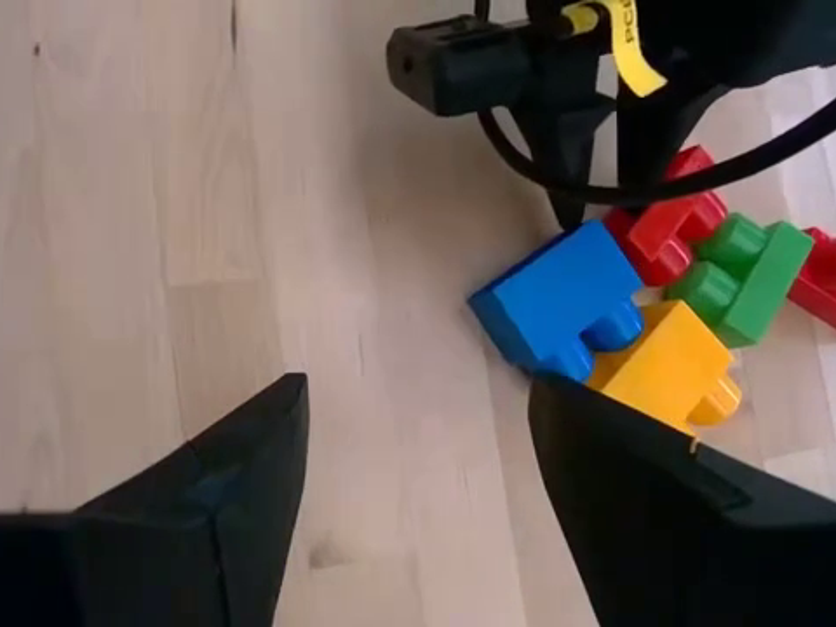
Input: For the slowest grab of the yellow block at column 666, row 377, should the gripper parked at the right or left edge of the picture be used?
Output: left
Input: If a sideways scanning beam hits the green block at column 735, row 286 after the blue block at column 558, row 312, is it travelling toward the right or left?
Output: right
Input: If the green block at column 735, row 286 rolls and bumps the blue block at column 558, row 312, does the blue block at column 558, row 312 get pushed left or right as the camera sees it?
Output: left
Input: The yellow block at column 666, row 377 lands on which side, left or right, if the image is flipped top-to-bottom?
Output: right
